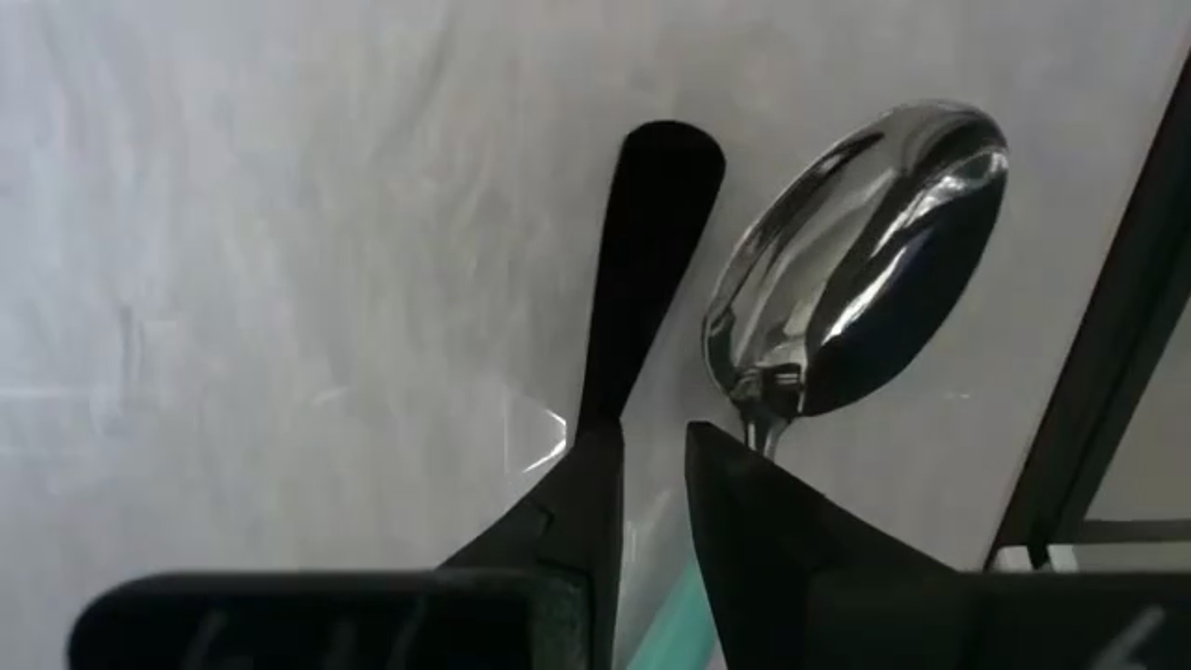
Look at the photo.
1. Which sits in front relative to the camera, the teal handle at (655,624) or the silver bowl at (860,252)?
That would be the silver bowl.
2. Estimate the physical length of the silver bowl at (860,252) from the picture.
I'd say 5.6 centimetres.
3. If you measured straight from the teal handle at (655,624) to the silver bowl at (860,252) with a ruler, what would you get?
The distance is about 9.3 centimetres.
